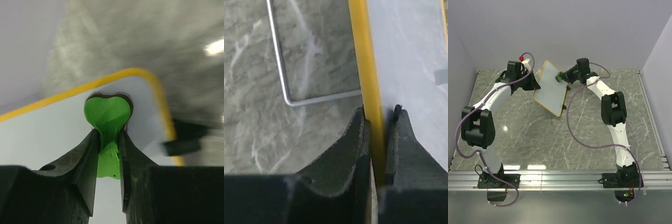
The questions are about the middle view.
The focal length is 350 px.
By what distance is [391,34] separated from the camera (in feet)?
0.505

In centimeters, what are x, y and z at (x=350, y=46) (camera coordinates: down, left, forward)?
(-5.7, -1.3, 30.5)

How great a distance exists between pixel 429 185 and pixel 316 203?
0.017m

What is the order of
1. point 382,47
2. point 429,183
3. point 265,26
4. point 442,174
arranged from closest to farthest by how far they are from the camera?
1. point 429,183
2. point 442,174
3. point 382,47
4. point 265,26

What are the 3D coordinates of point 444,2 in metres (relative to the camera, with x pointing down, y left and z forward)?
(-0.108, -0.106, 0.326)

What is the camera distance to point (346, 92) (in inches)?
12.07

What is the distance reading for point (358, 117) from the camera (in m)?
0.130

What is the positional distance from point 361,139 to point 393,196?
7.5 centimetres

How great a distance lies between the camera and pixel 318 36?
29.7 centimetres

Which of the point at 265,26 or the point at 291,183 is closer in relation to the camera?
the point at 291,183

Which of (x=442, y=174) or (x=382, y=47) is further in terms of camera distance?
(x=382, y=47)

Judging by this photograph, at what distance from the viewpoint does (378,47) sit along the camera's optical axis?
0.454 feet

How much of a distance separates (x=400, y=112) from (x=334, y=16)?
182 millimetres

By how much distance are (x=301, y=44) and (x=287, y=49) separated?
1.2 cm

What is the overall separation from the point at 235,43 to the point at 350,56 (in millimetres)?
91

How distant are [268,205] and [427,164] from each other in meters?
0.059

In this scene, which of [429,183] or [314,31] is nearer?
[429,183]

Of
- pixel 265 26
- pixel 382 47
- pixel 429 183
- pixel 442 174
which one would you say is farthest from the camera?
pixel 265 26

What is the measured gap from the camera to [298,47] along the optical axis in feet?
0.964

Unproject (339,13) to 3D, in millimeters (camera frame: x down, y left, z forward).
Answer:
(-84, -3, 300)

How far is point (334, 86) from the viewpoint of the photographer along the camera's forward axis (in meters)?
0.306

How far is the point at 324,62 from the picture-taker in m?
0.301

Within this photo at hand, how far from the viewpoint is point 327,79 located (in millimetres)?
303
